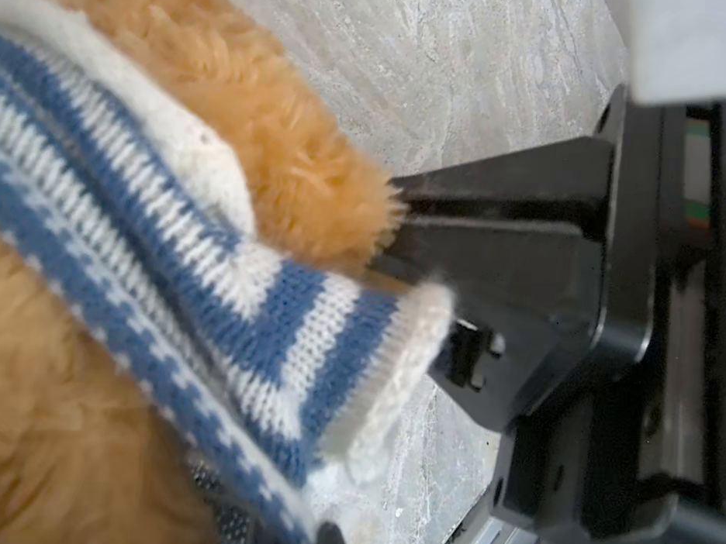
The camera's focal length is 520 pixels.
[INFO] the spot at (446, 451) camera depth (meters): 0.32
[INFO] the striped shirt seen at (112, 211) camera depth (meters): 0.08
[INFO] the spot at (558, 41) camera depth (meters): 0.46
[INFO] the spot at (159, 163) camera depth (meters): 0.09
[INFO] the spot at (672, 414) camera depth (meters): 0.10
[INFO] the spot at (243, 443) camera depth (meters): 0.08
